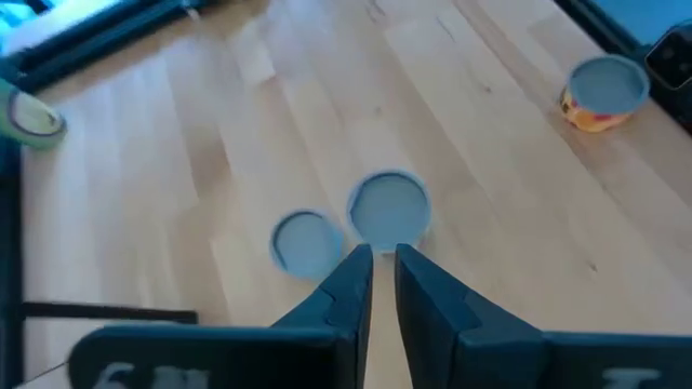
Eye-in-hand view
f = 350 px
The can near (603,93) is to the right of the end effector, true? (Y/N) Y
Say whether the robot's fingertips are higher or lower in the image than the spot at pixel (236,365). In the image, the robot's fingertips appear higher than the spot at pixel (236,365).
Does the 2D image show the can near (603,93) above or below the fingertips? In the 2D image, the can near (603,93) is above the fingertips.
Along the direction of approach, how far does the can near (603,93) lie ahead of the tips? Close to 0.240m.
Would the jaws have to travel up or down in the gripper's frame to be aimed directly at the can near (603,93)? It's up.
